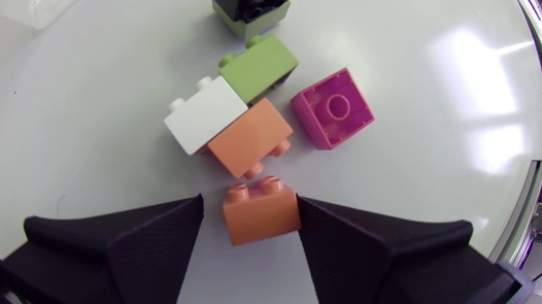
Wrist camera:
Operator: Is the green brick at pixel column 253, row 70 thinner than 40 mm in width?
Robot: yep
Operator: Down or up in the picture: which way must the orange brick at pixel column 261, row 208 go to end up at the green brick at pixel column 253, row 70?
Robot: up
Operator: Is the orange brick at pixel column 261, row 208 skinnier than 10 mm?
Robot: nope
